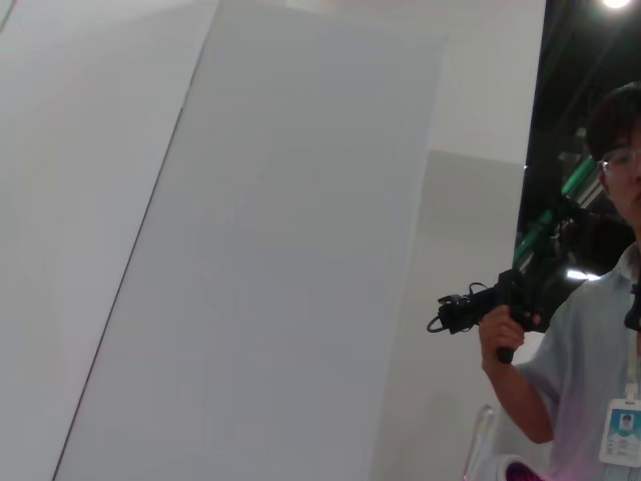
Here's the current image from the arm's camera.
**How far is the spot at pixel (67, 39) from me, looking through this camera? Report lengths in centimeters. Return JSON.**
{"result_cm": 55.0}

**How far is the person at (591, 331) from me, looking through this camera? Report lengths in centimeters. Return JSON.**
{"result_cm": 101.0}

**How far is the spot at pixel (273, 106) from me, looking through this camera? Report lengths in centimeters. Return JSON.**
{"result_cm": 88.7}

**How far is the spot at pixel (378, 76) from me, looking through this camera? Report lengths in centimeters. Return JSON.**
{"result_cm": 94.4}

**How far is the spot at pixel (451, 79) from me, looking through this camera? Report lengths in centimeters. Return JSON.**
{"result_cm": 215.1}

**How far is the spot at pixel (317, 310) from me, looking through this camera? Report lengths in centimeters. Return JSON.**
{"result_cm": 80.6}

